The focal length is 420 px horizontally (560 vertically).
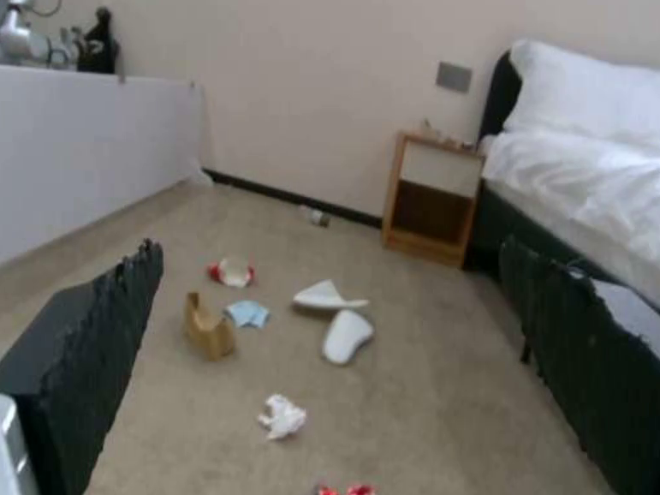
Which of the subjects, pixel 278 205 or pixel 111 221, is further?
pixel 278 205

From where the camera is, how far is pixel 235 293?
134.8 cm

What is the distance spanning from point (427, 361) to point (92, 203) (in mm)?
1224

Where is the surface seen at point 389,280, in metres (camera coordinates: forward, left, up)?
(1.768, -0.246, -0.105)

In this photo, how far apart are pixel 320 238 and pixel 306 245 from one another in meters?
0.161

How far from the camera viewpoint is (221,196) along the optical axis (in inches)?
88.45

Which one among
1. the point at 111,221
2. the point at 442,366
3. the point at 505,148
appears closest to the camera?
the point at 442,366

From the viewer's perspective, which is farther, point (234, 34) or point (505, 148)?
point (234, 34)

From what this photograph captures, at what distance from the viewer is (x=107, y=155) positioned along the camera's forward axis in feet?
4.972

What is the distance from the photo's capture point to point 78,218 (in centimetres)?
139.1

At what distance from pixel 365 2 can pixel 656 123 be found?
4.600 feet

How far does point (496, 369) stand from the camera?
134.0 centimetres

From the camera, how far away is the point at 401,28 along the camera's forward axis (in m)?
2.239

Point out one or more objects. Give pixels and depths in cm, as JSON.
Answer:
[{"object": "red-and-white packet", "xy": [232, 273], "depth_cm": 138.9}, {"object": "cardboard scrap", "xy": [207, 329], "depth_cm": 107.7}, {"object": "white tissue", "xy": [283, 419], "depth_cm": 87.1}, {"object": "light-blue mask", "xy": [248, 314], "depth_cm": 122.2}, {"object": "small bottle", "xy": [317, 216], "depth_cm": 221.5}]

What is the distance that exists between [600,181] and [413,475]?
75.3cm

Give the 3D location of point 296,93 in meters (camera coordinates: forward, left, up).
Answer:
(2.338, 0.189, 0.640)

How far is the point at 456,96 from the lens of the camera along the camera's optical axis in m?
2.289

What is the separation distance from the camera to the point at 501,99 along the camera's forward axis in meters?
2.164
